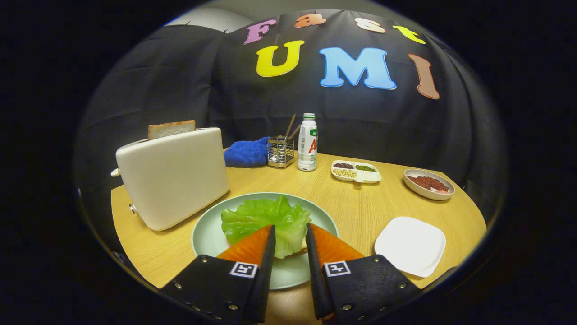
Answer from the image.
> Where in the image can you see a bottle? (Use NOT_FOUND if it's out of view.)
(308, 143)
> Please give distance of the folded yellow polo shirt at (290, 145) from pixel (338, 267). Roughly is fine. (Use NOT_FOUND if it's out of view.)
NOT_FOUND
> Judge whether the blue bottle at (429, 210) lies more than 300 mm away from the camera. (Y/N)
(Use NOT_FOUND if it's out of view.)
NOT_FOUND
